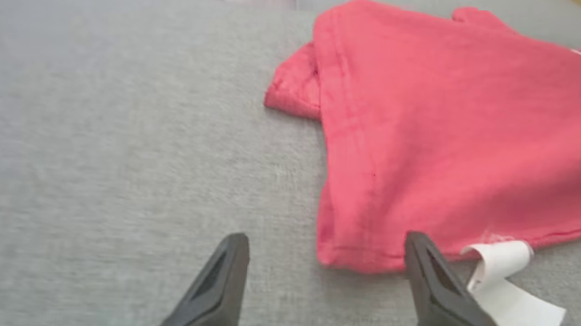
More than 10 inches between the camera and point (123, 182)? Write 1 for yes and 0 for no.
0
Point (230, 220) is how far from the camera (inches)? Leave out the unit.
5.7
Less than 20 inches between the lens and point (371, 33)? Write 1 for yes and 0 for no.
1
